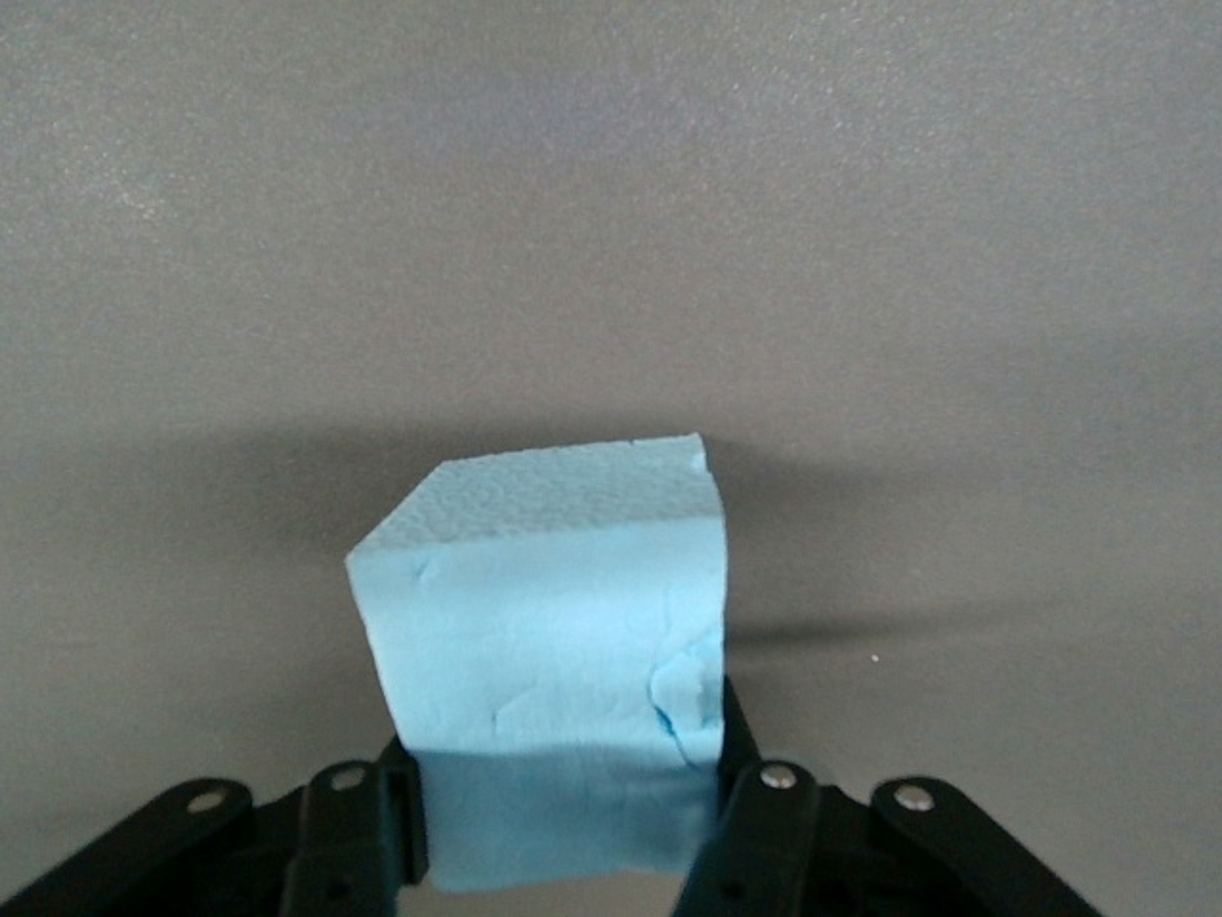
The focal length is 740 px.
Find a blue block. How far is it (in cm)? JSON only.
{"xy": [541, 591], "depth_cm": 11.0}
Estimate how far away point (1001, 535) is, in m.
0.166
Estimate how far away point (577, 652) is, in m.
0.113
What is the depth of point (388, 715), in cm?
18.5
